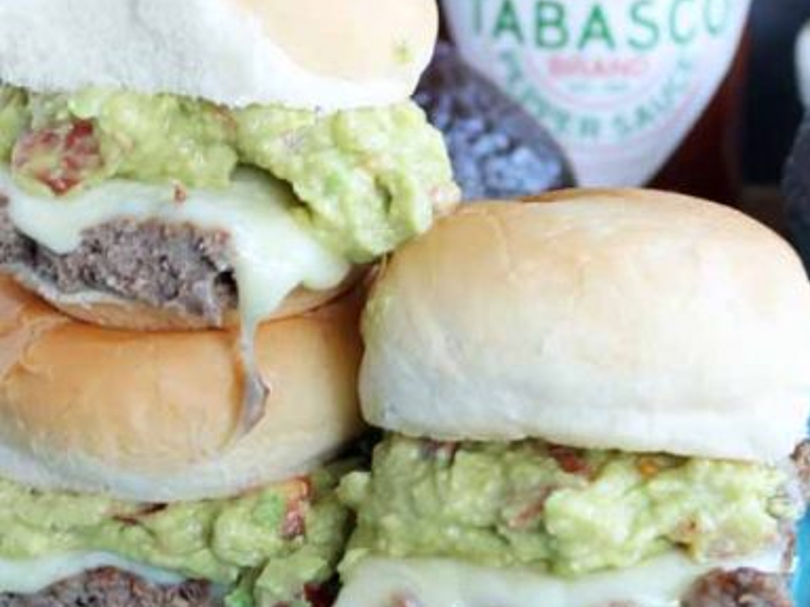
> Length of the straight line joining the melted white cheese slice at (515, 593) and the slider burger at (583, 464)? Use inches. Number only.
0.9
